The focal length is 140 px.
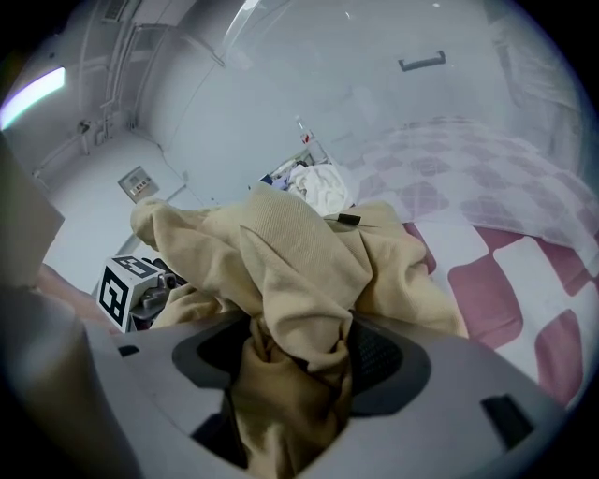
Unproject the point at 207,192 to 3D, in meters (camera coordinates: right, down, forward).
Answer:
(-1.526, -0.837, 2.035)

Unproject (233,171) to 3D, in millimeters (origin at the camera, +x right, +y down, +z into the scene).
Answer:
(-879, -949, 1675)

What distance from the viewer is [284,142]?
129.9 centimetres

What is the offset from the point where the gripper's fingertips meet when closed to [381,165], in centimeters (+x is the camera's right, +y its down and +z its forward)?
(21.6, -25.2, 19.9)

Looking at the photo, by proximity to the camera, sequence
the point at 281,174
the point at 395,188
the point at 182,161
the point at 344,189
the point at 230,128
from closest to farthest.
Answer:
the point at 395,188 < the point at 344,189 < the point at 281,174 < the point at 230,128 < the point at 182,161

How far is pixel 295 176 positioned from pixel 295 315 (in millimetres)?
319

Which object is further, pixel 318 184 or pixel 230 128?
pixel 230 128

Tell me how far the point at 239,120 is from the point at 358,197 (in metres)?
1.702

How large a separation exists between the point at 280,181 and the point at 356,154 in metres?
0.311

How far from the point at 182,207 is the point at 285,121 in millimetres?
2028

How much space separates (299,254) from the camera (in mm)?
79

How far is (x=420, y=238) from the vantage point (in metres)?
0.147

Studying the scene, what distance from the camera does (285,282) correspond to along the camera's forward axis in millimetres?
73

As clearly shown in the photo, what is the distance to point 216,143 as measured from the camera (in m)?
1.406

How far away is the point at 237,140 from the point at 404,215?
1856 mm

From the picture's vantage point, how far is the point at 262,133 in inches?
49.47

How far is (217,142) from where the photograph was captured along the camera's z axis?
139.2 cm

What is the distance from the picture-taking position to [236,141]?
1364 millimetres

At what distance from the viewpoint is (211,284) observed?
0.266 ft

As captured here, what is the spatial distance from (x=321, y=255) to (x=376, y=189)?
0.250 metres

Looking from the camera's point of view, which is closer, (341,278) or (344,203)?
(341,278)

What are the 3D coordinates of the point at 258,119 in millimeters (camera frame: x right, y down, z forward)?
(-415, -1262, 1146)

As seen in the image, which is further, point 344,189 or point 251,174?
point 251,174

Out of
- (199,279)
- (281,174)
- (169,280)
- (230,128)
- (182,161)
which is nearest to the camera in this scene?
(199,279)

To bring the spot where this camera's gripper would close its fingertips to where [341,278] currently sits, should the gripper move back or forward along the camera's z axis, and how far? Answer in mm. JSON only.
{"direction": "back", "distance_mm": 23}

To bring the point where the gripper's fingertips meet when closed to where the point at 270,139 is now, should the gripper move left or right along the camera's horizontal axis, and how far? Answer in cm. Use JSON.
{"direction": "left", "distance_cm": 29.5}

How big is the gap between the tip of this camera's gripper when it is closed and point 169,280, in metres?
0.181
